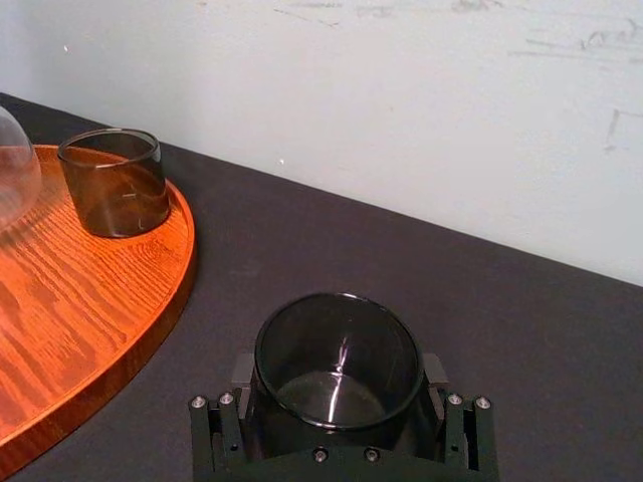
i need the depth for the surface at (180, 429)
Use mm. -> Around 185 millimeters.
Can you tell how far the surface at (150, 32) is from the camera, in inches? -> 15.6 inches or so.
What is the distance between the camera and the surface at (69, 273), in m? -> The depth is 0.260 meters.
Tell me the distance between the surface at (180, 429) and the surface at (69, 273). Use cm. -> I'd say 14.3 centimeters.
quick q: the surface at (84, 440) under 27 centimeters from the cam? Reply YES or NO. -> YES
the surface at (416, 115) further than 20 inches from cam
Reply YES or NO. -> NO
